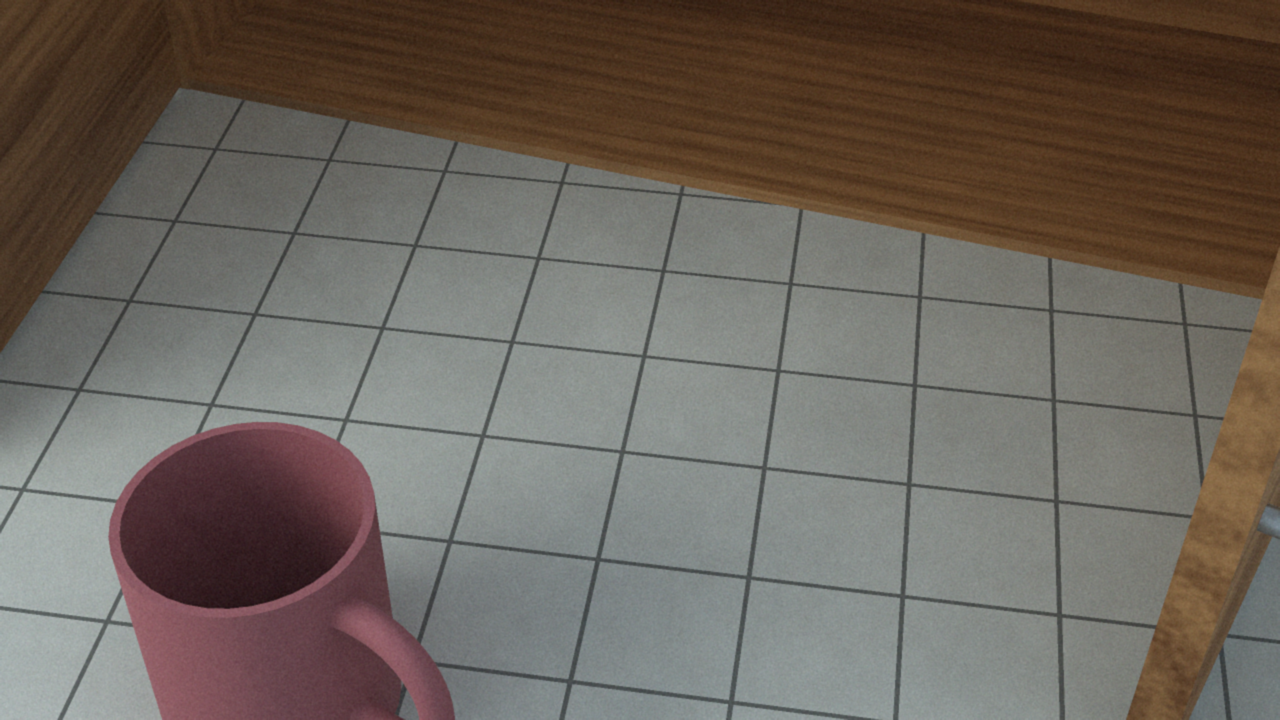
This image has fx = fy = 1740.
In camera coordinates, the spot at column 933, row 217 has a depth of 707 mm.
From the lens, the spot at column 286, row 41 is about 802 mm away.
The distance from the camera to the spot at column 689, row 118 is 758 mm.
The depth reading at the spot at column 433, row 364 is 650 mm.
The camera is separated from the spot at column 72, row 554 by 582 mm.
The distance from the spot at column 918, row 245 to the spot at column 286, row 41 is 310 mm.
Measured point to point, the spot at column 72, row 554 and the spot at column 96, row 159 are 196 mm apart.
